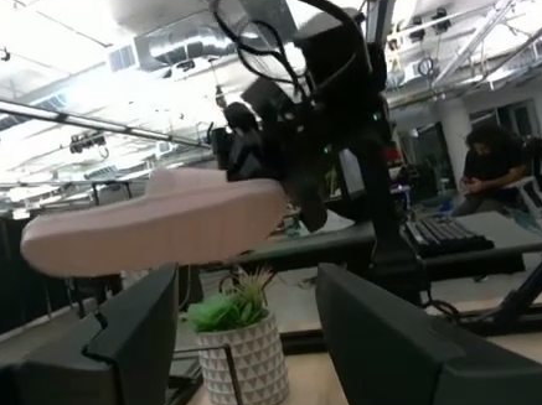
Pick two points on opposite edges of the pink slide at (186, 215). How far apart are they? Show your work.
Physical size ~ 22.9 cm
Opposite edges: (23, 235), (285, 204)
Size in the image = sqrt((285 - 23)**2 + (235 - 204)**2) = 264 px
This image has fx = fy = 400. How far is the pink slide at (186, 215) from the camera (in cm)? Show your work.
Depth = focal length * physical size / size in the image = 400 * 22.9 / 264 = 34.7 cm
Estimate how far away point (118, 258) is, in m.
0.349
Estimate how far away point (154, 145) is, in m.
5.231
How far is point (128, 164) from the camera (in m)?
5.219
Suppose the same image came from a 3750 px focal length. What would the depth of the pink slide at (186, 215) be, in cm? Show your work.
Depth = focal length * physical size / size in the image = 3750 * 22.9 / 264 = 325.3 cm
